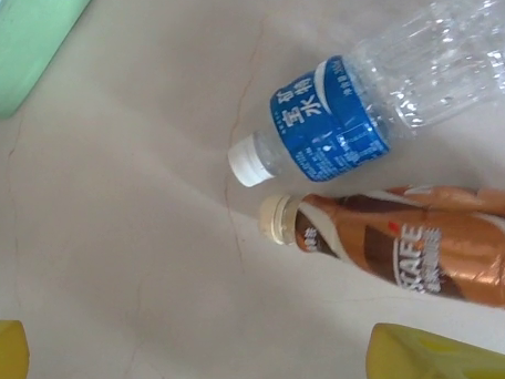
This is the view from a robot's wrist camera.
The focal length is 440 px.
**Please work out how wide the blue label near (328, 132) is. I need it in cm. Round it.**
4 centimetres

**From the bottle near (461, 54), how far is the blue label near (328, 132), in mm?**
70 millimetres

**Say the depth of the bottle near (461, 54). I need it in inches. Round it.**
8 inches

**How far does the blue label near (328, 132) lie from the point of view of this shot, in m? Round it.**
0.23 metres

